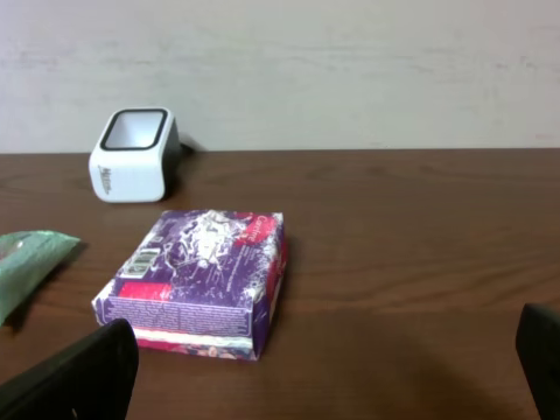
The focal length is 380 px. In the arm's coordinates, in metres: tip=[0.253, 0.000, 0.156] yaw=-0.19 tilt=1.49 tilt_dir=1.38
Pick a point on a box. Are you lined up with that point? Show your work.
Box: at (200, 280)
Where the gripper would land if lowered straight down: below the picture
Error right in the picture ≈ -0.084 m
Error up in the picture ≈ 0.143 m
Picture right, in the arm's axes = (cos(yaw), sin(yaw)) = (cos(-0.19), sin(-0.19)) = (0.982, -0.189)
Picture up, in the arm's axes = (-sin(yaw), cos(yaw)) = (0.189, 0.982)
Move = error right × picture right + error up × picture up = -0.084 × (0.982, -0.189) + 0.143 × (0.189, 0.982) = (-0.055, 0.156) m
New position = tip + move = (0.253, 0.000) + (-0.055, 0.156) = (0.198, 0.156) m
Distance to move = √((-0.055)² + 0.156²) = 0.165 m
Lined up (within 0.02 m)? 0.165 ≥ 0.02, so no
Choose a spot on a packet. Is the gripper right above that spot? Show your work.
Packet: at (6, 274)
Where the gripper would land if lowered straight down: below the picture
Error right in the picture ≈ -0.252 m
Error up in the picture ≈ 0.170 m
Picture right, in the arm's axes = (cos(yaw), sin(yaw)) = (cos(-0.19), sin(-0.19)) = (0.982, -0.189)
Picture up, in the arm's axes = (-sin(yaw), cos(yaw)) = (0.189, 0.982)
Move = error right × picture right + error up × picture up = -0.252 × (0.982, -0.189) + 0.170 × (0.189, 0.982) = (-0.215, 0.215) m
New position = tip + move = (0.253, 0.000) + (-0.215, 0.215) = (0.038, 0.215) m
Distance to move = √((-0.215)² + 0.215²) = 0.304 m
Lined up (within 0.02 m)? 0.304 ≥ 0.02, so no
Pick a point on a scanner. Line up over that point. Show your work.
Scanner: at (132, 154)
Where the gripper would land if lowered straight down: below the picture
Error right in the picture ≈ -0.222 m
Error up in the picture ≈ 0.353 m
Picture right, in the arm's axes = (cos(yaw), sin(yaw)) = (cos(-0.19), sin(-0.19)) = (0.982, -0.189)
Picture up, in the arm's axes = (-sin(yaw), cos(yaw)) = (0.189, 0.982)
Move = error right × picture right + error up × picture up = -0.222 × (0.982, -0.189) + 0.353 × (0.189, 0.982) = (-0.151, 0.389) m
New position = tip + move = (0.253, 0.000) + (-0.151, 0.389) = (0.102, 0.389) m
Distance to move = √((-0.151)² + 0.389²) = 0.417 m
Already lined up (within 0.02 m)? 0.417 ≥ 0.02, so no
